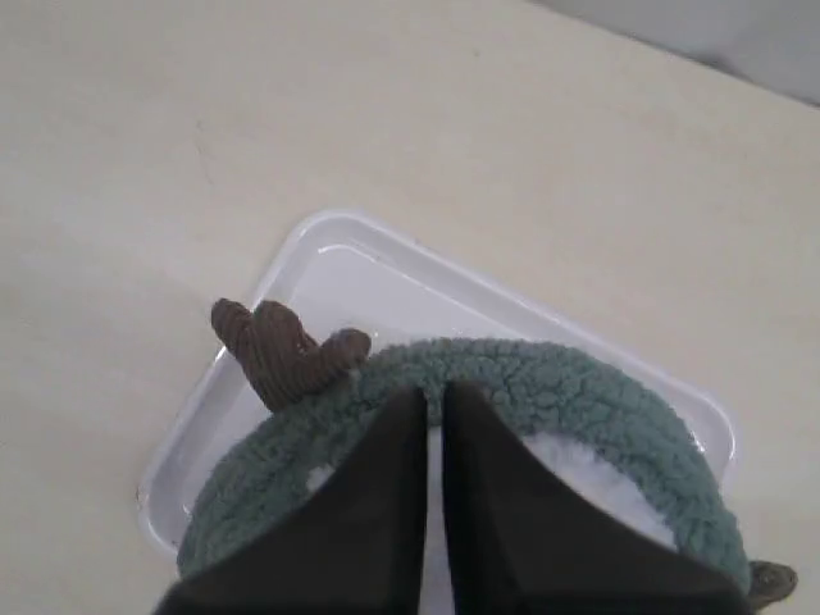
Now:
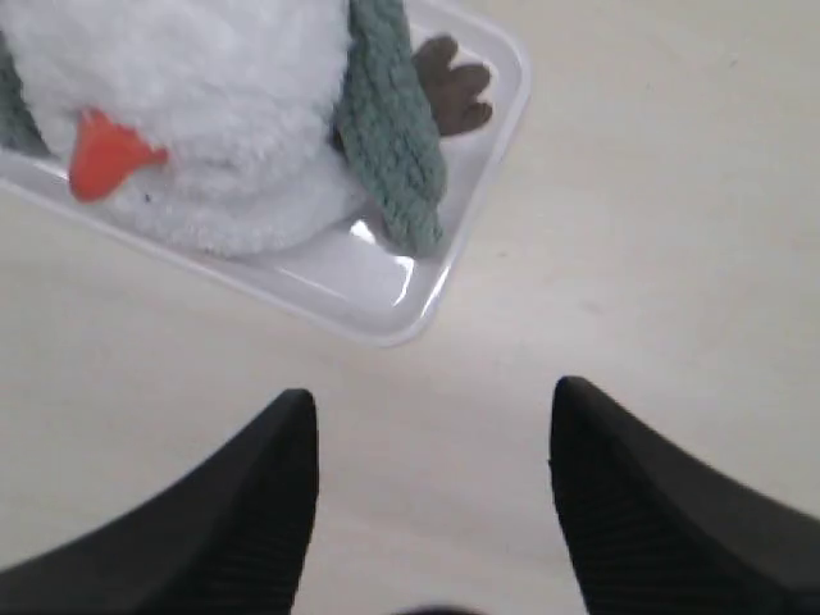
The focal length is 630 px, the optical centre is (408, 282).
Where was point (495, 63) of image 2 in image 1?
[685, 423]
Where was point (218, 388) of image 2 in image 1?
out of view
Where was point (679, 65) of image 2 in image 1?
out of view
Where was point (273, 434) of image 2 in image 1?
on the gripper
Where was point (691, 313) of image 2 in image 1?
out of view
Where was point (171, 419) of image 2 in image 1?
out of view
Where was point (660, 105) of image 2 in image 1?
out of view
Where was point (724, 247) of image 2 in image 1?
out of view
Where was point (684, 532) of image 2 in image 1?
on the gripper
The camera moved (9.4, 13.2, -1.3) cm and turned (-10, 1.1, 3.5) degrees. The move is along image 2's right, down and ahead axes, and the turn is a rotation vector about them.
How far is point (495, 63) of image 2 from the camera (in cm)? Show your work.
Match in image 1: (685, 423)
Lens distortion: small
Corrected for the turn = (685, 423) rotated by (10, -1.1, -3.5) degrees = (670, 294)
Parallax in y = 294 - 63 = 231 px
Pixels from centre = 294 - 282 = 12 px
Depth = (focal length · move down - pixels from centre · move ahead) / parallax = (630 · 13.2 - 12 · (-1.3)) / 231 = (8316 - (-15.6)) / 231 = 8331.6 / 231 = 36.1 cm
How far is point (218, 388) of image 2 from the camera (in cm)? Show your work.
Match in image 1: out of view, so can't triangulate
Depth ≈ 34.5 cm
